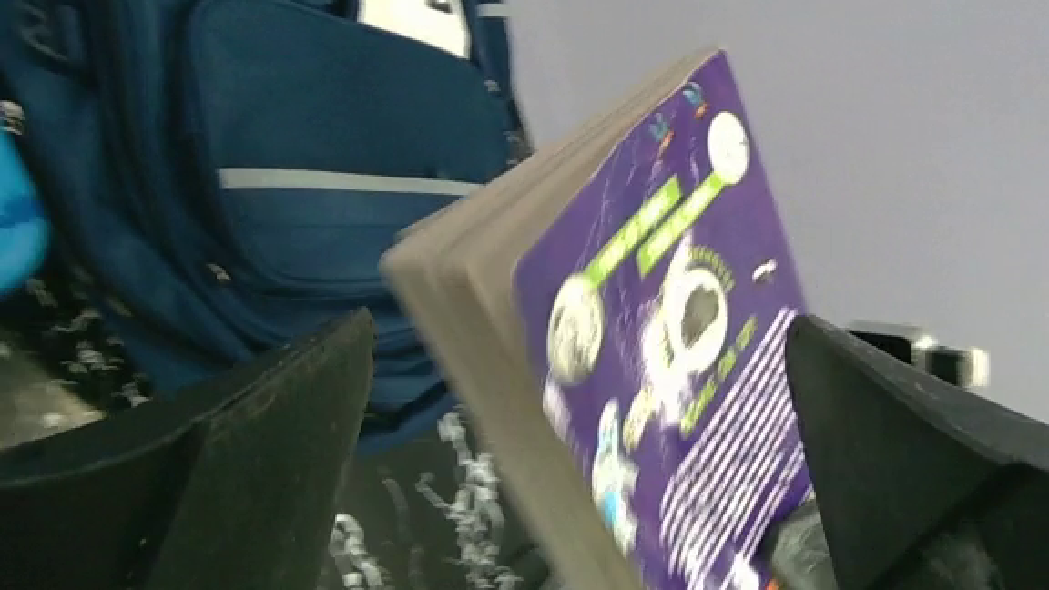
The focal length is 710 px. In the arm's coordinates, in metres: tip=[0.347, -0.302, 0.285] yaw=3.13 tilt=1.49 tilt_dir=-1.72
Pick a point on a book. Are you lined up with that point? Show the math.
Book: pixel (638, 396)
Where the gripper would land if lowered vertically: (564, 330)
Gap right in the image ≈ 0.033 m
Gap up in the image ≈ -0.006 m
Image right, in the arm's axes = (cos(yaw), sin(yaw)) = (cos(3.13), sin(3.13)) = (-1.000, 0.012)
Image up, in the arm's axes = (-sin(yaw), cos(yaw)) = (-0.012, -1.000)
Move = gap right × image right + gap up × image up = 0.033 × (-1.000, 0.012) + (-0.006) × (-0.012, -1.000) = (-0.033, 0.006) m
Goal = tip + move = (0.347, -0.302) + (-0.033, 0.006) = (0.314, -0.296) m
Length of the move = √((-0.033)² + 0.006²) = 0.034 m
Lined up (within 0.02 m)? 0.034 ≥ 0.02, so no
